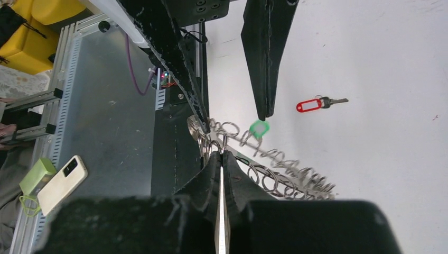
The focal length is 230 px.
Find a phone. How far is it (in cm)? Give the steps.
Location: (58, 183)
Edges: (40, 207), (83, 162)
Size in pixels = √((83 − 40)² + (207 − 162)²) = 62 px
Physical size ≈ 17.5 cm
Depth = focal length × physical size ÷ size in pixels = 230 × 17.5 ÷ 62 = 64.9 cm
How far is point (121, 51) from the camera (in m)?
0.708
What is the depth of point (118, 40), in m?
0.730
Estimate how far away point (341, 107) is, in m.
0.435
